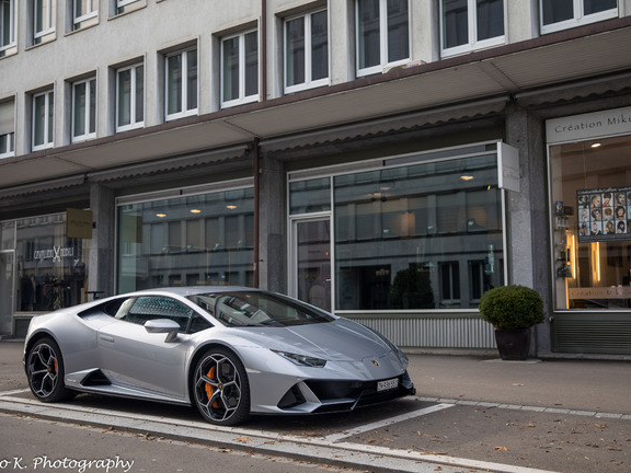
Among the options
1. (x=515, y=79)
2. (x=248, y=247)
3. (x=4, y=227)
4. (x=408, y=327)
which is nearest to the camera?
(x=515, y=79)

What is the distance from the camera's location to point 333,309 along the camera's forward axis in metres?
15.1

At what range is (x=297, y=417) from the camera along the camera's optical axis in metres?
7.08

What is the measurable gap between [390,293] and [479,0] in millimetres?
5754

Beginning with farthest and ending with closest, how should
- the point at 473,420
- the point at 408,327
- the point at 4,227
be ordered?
the point at 4,227 → the point at 408,327 → the point at 473,420

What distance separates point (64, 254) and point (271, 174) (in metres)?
7.95

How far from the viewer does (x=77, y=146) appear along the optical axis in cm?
1599

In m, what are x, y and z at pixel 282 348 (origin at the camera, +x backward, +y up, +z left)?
(-6.55, -1.00, 0.30)

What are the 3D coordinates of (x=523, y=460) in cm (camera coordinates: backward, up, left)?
(-522, -160, -148)

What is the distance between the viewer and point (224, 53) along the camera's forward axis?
17.3 m

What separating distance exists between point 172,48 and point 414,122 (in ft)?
25.8

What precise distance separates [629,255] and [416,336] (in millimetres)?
4046

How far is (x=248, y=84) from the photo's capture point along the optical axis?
16884mm

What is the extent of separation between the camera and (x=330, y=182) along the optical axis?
1533 centimetres

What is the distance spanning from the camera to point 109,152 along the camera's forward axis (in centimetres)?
1634

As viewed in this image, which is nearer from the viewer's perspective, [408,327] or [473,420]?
[473,420]

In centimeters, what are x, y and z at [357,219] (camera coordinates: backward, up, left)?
(-1490, 35, -86)

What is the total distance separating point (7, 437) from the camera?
259 inches

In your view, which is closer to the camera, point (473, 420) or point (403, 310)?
point (473, 420)

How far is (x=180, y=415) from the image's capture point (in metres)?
7.37

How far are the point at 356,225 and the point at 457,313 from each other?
2896mm

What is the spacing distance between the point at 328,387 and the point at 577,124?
7857mm

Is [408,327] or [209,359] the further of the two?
[408,327]
